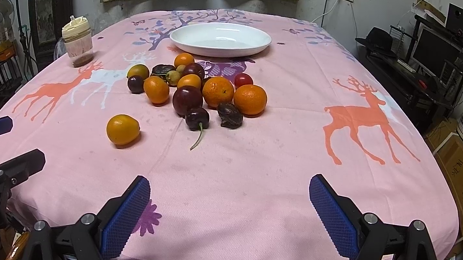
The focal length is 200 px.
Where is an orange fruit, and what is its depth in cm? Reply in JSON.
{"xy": [217, 89], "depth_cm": 26.3}
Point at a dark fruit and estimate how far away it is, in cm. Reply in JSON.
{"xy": [186, 98], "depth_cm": 24.6}
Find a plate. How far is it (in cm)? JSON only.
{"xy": [208, 38], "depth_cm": 51.7}
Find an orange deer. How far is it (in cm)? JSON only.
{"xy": [350, 116], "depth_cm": 27.7}
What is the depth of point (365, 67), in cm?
115.2
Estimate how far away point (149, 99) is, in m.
0.288
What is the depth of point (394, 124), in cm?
26.2
